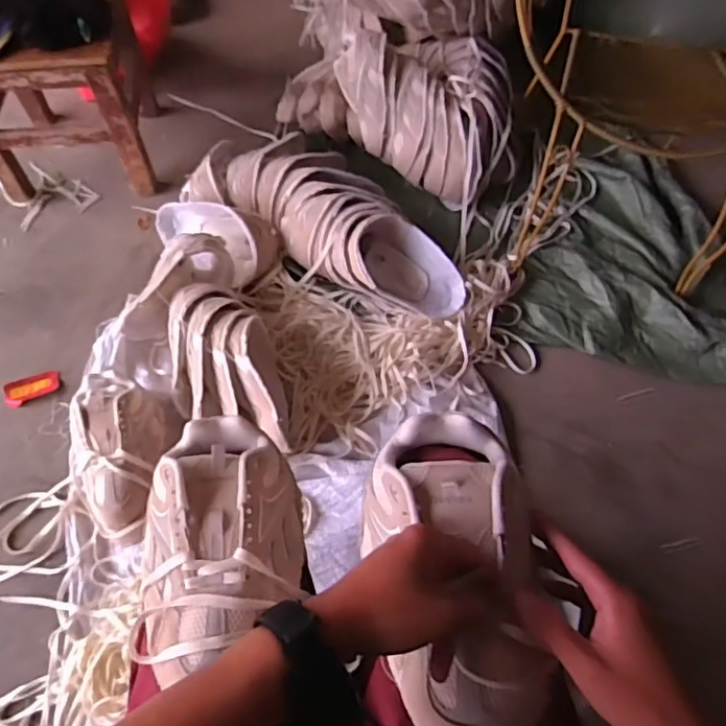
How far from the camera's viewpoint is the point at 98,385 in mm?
970

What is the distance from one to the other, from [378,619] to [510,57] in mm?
1334

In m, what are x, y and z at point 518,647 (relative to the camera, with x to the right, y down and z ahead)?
(0.110, 0.201, 0.425)

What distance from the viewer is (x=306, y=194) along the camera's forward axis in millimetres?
1156

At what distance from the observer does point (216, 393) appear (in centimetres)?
97.2

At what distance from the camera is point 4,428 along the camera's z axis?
102.8 cm

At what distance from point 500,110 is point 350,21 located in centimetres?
41.9

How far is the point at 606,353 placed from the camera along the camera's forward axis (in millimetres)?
1166

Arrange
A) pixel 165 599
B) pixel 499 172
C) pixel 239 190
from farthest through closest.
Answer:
1. pixel 499 172
2. pixel 239 190
3. pixel 165 599

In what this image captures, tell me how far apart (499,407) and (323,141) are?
0.73 m

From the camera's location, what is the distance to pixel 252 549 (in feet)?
1.62

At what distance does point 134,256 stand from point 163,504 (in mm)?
836

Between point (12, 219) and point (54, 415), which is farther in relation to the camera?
point (12, 219)

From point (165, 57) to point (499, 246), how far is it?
97.2 centimetres

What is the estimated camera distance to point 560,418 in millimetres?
1122

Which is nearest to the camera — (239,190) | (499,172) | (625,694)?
(625,694)

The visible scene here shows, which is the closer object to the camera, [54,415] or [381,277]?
[54,415]

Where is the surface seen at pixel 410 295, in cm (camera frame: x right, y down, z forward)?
(9.2, -13.4, 116.9)

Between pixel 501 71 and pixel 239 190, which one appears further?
pixel 501 71

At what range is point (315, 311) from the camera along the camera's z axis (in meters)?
1.15

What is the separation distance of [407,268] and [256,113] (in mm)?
633

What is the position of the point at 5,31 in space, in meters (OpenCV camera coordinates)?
(-0.612, -0.568, 1.002)

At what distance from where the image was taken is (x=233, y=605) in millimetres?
464
